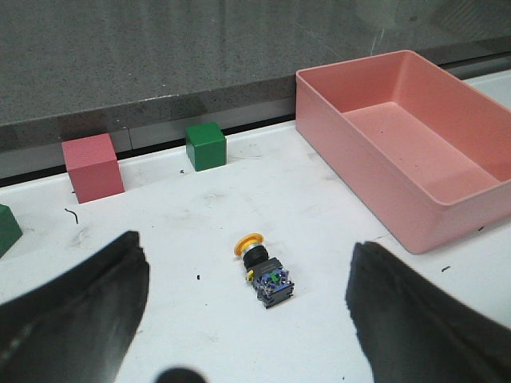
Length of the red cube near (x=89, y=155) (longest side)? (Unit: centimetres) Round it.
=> 8
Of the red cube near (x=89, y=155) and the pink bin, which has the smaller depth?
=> red cube
